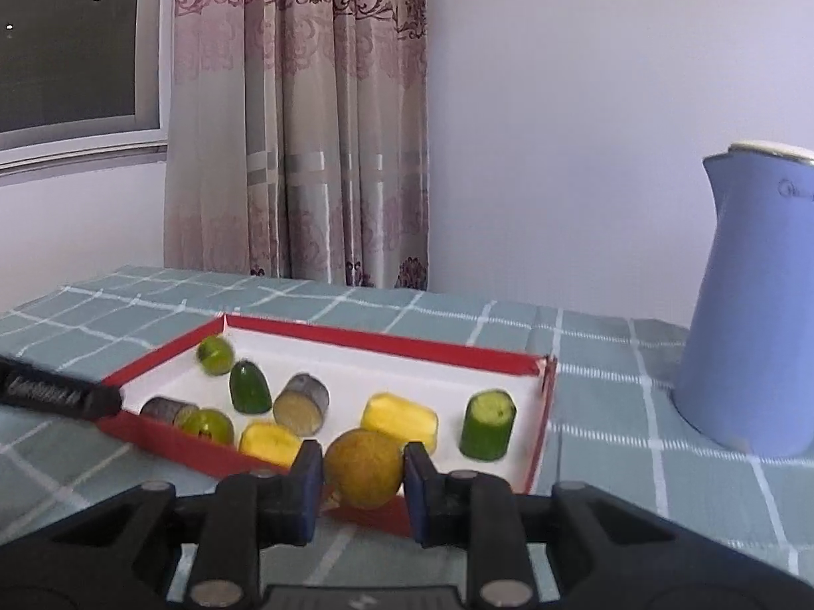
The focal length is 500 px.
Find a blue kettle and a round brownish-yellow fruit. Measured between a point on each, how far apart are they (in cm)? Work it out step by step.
Blue kettle: pixel (766, 358), depth ≈ 27.0 cm
Round brownish-yellow fruit: pixel (364, 460), depth ≈ 12.7 cm
Offset in the image plane ≈ 29.6 cm
Depth offset = 27.0 - 12.7 = 14.3 cm
Distance = √(offset in the image plane² + depth offset²) = √(29.6² + 14.3²) = 32.9 cm
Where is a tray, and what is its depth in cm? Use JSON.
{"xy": [360, 364], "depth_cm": 43.6}
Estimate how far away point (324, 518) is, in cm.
26.7
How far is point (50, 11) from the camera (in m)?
0.749
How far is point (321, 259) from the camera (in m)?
1.031
